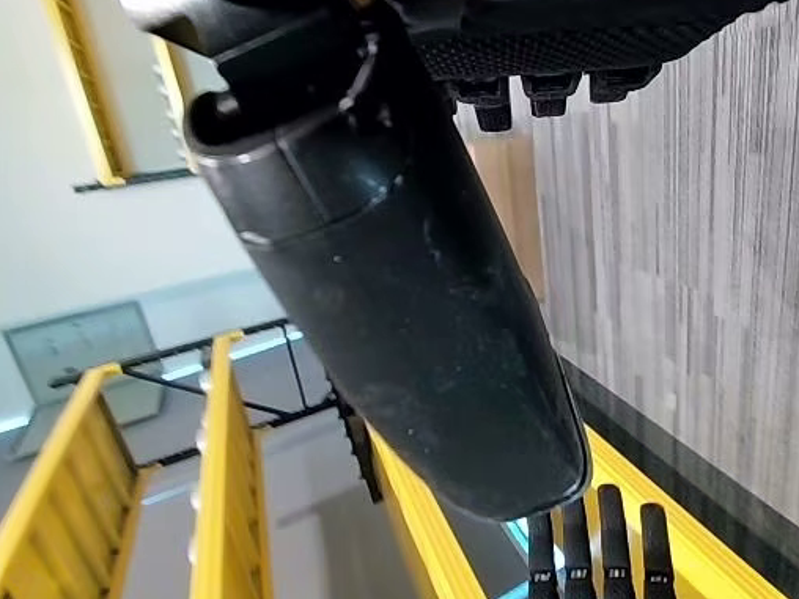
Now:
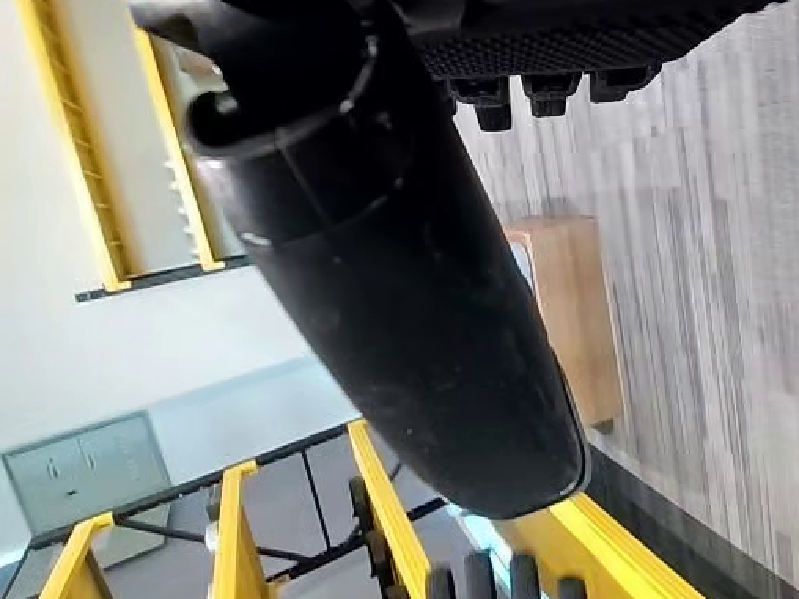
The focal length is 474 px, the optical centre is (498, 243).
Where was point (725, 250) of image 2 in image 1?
[612, 159]
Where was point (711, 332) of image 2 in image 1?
[601, 224]
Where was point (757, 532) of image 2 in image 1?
[620, 372]
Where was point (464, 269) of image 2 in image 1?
on the gripper
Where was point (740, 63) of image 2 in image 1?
hidden
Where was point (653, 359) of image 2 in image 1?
[564, 250]
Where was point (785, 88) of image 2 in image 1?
hidden
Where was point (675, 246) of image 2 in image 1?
[582, 157]
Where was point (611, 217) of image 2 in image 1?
[541, 135]
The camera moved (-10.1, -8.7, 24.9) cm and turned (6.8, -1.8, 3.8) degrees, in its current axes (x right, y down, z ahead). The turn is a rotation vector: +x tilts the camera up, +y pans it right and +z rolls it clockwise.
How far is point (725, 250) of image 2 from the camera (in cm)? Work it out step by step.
Same point in image 1: (612, 159)
Lens distortion: small
Without the rotation = (612, 159) rotated by (-6.8, 1.8, -3.8) degrees = (622, 208)
Shift in x = 622 − 725 = -103 px
Pixels from centre = 622 − 498 = 124 px
Depth = (focal length × move right − pixels from centre × move ahead) / shift = (474 × (-10.1) − 124 × 24.9) / (-103) = (-4787.4 − 3087.6) / (-103) = -7875 / (-103) = 76.5 cm
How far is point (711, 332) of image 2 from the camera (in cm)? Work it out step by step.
Same point in image 1: (601, 224)
Lens distortion: small
Without the rotation = (601, 224) rotated by (-6.8, 1.8, -3.8) degrees = (617, 273)
Shift in x = 617 − 711 = -94 px
Pixels from centre = 617 − 498 = 119 px
Depth = (focal length × move right − pixels from centre × move ahead) / shift = (474 × (-10.1) − 119 × 24.9) / (-94) = (-4787.4 − 2963.1) / (-94) = -7750.5 / (-94) = 82.5 cm
